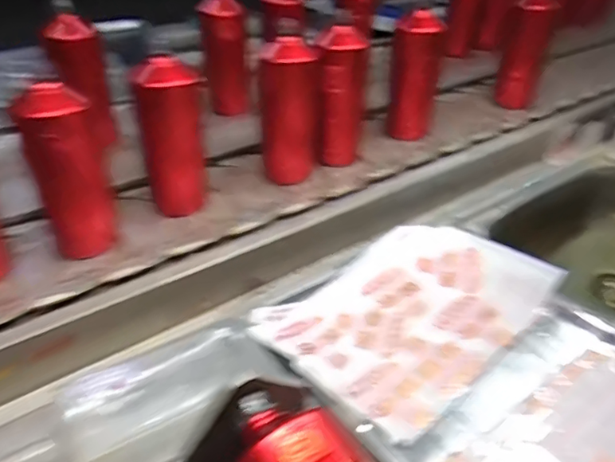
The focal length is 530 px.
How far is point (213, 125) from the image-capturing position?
0.897 m

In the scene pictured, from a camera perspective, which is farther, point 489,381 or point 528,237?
point 528,237

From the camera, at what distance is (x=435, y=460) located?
16.73 inches

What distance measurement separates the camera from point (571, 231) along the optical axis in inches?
38.58

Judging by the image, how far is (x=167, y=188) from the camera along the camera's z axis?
0.680 metres

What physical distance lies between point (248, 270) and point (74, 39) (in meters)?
0.413

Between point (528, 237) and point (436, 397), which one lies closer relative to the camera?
point (436, 397)

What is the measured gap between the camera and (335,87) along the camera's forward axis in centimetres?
73.8

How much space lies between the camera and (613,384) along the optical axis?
492 mm

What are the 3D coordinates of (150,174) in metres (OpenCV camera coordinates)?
(-0.198, -0.071, 0.676)

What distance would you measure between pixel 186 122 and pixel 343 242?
268 millimetres

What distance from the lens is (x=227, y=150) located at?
85.4 centimetres

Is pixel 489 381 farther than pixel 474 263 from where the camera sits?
No

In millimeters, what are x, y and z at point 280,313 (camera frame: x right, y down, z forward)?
(-29, 87, 561)

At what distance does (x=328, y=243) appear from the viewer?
2.402 feet

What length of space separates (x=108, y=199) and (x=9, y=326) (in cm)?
17.5

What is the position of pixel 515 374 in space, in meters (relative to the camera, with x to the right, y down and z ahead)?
(0.198, 0.137, 0.510)

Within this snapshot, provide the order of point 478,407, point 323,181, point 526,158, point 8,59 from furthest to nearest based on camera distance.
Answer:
point 8,59, point 526,158, point 323,181, point 478,407

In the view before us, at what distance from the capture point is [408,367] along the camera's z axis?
507 mm

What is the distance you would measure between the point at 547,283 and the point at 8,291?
1.907 ft

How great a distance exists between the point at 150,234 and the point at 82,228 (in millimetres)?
81

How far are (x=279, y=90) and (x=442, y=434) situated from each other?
46.4 cm

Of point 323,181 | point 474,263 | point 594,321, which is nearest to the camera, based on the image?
point 594,321
